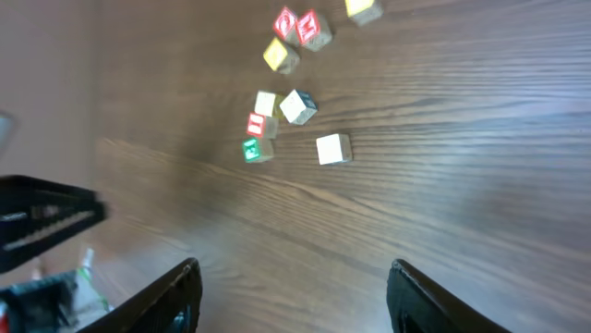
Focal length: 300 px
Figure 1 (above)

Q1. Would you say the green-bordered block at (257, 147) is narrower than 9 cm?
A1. Yes.

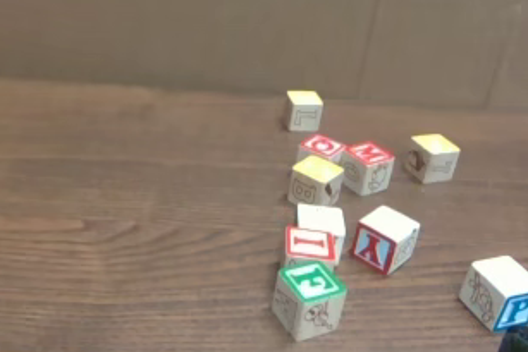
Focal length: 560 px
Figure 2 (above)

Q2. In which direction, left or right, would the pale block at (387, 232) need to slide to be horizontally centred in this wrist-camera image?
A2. Left.

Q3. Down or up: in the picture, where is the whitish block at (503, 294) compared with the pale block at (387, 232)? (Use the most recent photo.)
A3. Down.

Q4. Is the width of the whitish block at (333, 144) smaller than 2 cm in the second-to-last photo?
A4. No.

